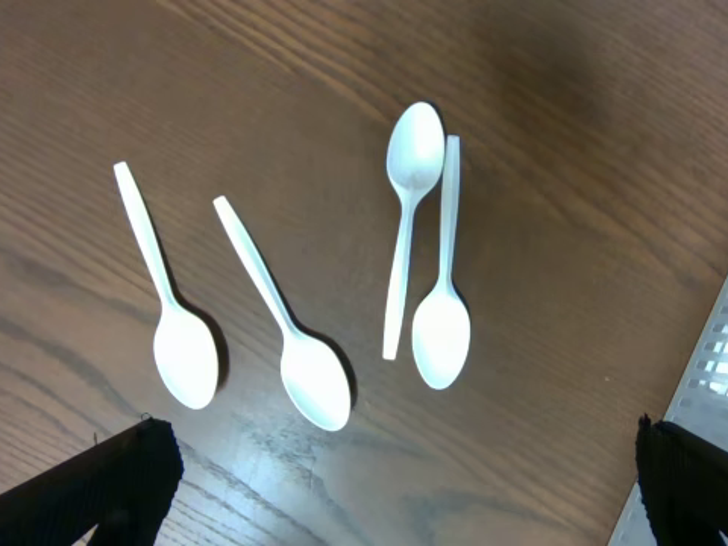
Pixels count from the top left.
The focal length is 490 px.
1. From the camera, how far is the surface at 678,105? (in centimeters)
33.3 cm.
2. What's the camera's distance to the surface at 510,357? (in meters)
0.322 m.
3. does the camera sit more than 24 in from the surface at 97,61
Nope.
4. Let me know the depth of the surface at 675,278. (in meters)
0.324 m.
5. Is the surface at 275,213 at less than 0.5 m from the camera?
Yep.
